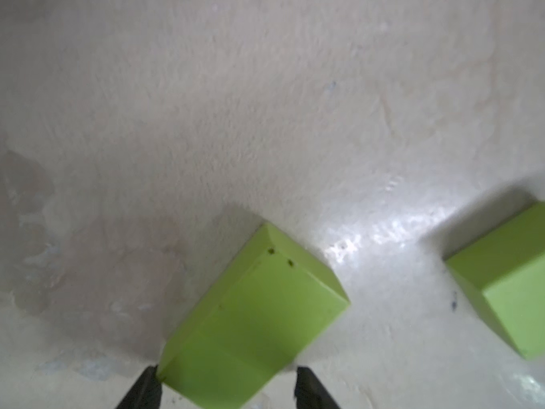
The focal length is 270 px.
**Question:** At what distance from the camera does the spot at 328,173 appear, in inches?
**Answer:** 3.3 in.

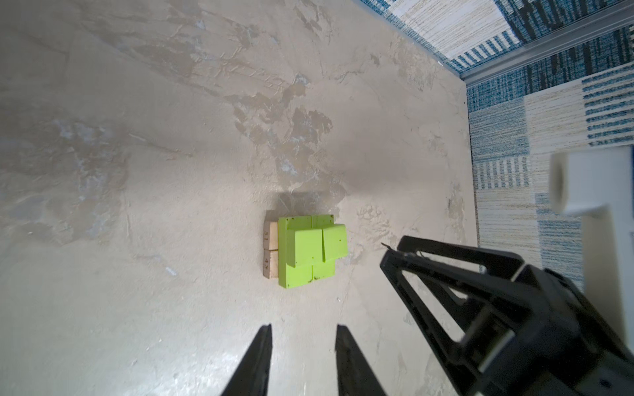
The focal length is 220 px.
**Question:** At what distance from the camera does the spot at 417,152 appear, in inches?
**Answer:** 16.0 in.

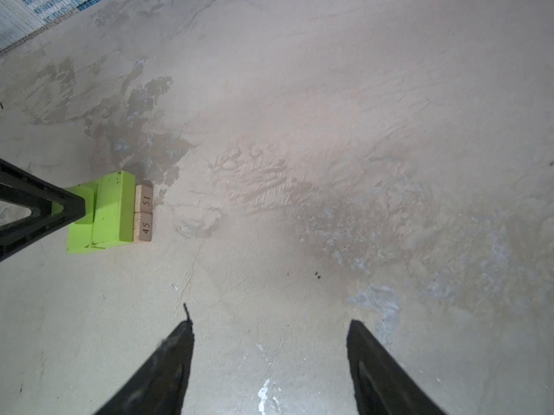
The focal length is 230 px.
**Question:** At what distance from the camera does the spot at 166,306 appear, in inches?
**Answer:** 7.8 in.

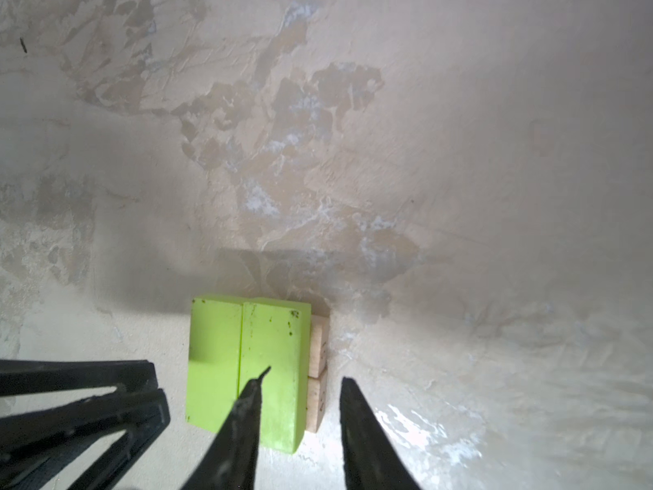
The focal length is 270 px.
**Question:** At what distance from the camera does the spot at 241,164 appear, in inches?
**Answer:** 6.4 in.

